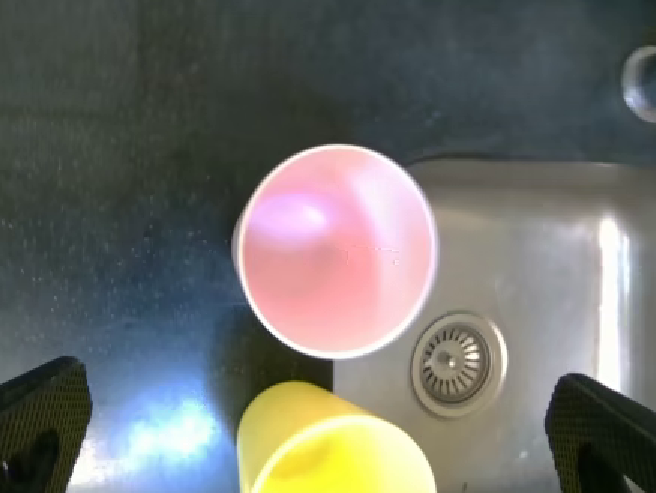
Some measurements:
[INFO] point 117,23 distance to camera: 23.4 centimeters
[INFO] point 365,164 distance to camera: 20.7 centimeters
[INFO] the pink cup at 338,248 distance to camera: 26.5 centimeters
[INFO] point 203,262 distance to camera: 24.7 centimeters
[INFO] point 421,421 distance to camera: 29.7 centimeters
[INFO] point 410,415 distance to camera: 29.4 centimeters
